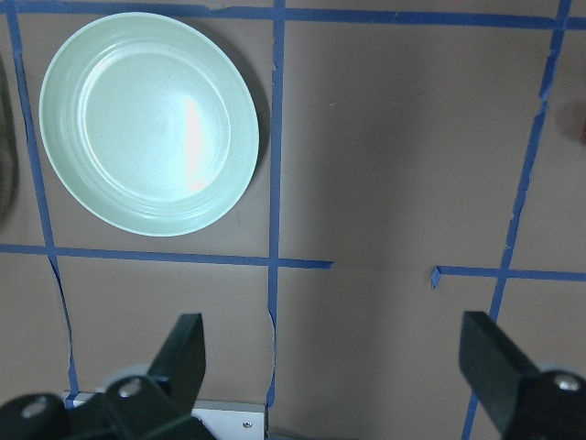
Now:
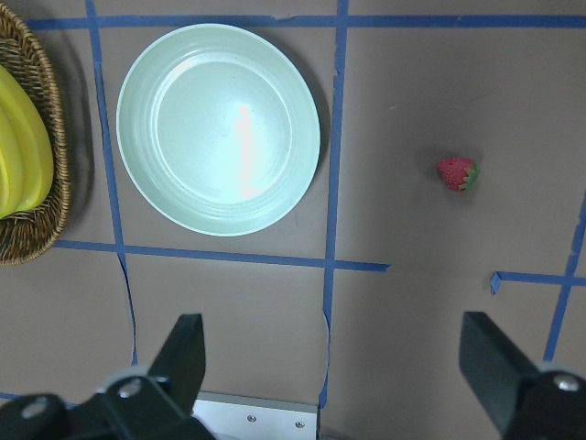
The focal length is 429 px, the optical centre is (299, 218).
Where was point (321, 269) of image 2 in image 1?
[265, 268]
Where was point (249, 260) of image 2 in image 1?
[190, 260]
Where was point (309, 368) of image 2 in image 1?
[256, 367]
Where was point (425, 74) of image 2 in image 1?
[364, 70]
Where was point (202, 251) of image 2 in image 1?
[140, 252]
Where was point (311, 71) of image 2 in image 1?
[249, 64]
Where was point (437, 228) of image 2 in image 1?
[379, 225]
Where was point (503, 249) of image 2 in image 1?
[442, 244]
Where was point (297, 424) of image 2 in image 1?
[244, 424]
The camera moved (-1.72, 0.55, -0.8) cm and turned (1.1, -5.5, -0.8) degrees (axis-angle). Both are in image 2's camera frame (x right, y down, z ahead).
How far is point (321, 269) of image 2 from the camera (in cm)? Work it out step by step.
Same point in image 1: (265, 268)
Lens distortion: small
Corrected for the turn = (265, 268) rotated by (-1.1, 5.5, 0.8) degrees = (305, 276)
Parallax in x = 305 - 321 = -16 px
Pixels from centre = 305 - 299 = 6 px
Depth = (focal length * move right - pixels from centre * move ahead) / parallax = (429 * (-1.72) - 6 * (-0.8)) / (-16) = (-737.88 - (-4.8)) / (-16) = -733.08 / (-16) = 45.8 cm
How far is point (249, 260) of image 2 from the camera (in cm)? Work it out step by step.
Same point in image 1: (190, 260)
Lens distortion: small
Corrected for the turn = (190, 260) rotated by (-1.1, 5.5, 0.8) degrees = (232, 266)
Parallax in x = 232 - 249 = -17 px
Pixels from centre = 232 - 299 = -67 px
Depth = (focal length * move right - pixels from centre * move ahead) / parallax = (429 * (-1.72) - (-67) * (-0.8)) / (-17) = (-737.88 - 53.6) / (-17) = -791.48 / (-17) = 46.6 cm
